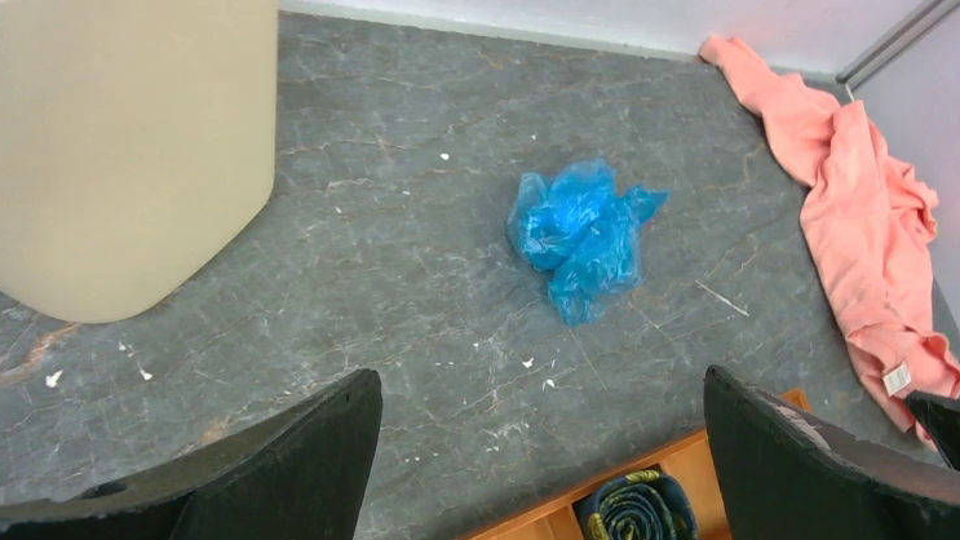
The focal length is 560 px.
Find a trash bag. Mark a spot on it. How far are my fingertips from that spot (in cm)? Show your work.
Where the fingertips would meet: pixel (540, 381), depth ~ 14.9 cm
Trash bag: pixel (574, 225), depth ~ 45.4 cm
Ahead = object depth - fingertip depth = 45.4 - 14.9 = 30.5 cm
Right of the fingertips ~ 2.3 cm
Down from the fingertips ~ -8.9 cm
Total distance = sqrt(ahead**2 + right**2 + down**2) = sqrt(30.5**2 + 2.3**2 + (-8.9)**2) = 31.9 cm
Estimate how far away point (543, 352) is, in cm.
47.6
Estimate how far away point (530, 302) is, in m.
0.487
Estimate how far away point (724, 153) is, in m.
0.656
